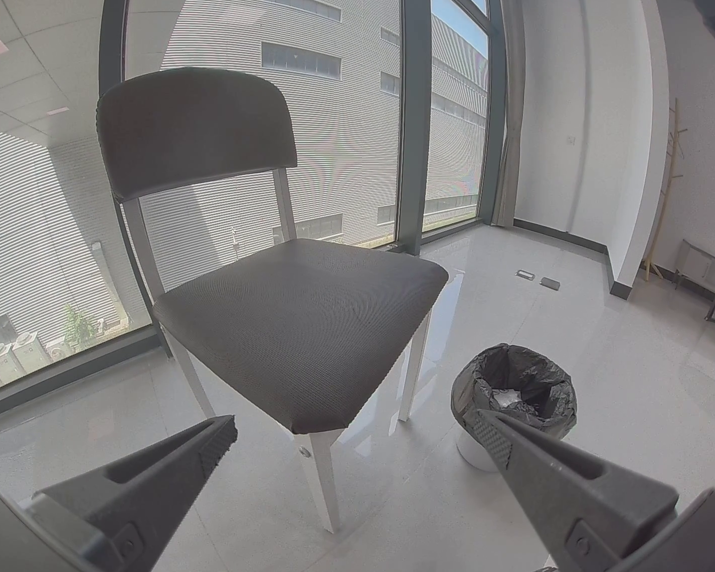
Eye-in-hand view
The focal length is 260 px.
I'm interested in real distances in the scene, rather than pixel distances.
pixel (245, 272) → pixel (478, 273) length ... 1.42 m.
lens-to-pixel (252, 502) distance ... 0.43 m.
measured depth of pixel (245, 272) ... 0.41 m.
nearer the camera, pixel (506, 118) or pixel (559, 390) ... Pixel (559, 390).
